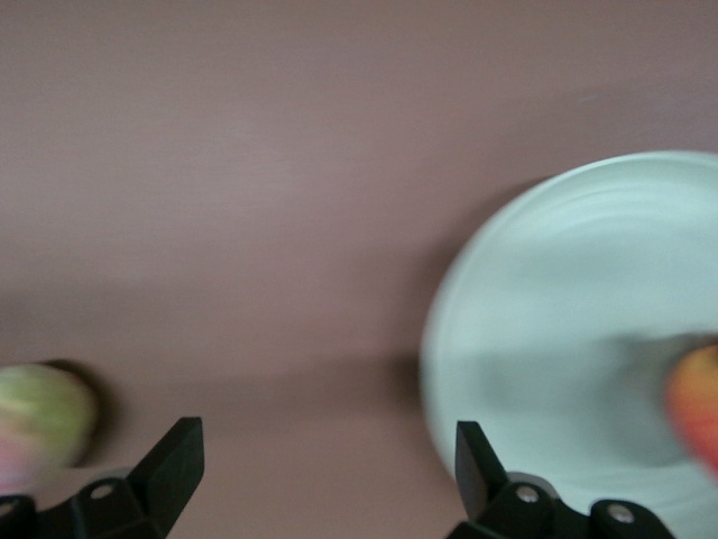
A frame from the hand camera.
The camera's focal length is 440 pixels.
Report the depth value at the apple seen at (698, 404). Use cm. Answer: Looks like 21.4 cm.
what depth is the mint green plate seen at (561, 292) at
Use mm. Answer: Approximately 251 mm.
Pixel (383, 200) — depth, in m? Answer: Looks like 0.260 m.
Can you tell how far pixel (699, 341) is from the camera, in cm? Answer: Pixel (699, 341) sits about 24.6 cm away.
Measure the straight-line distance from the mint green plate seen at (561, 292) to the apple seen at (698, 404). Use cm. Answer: Approximately 8.4 cm.
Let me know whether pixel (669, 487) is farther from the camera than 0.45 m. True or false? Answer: False
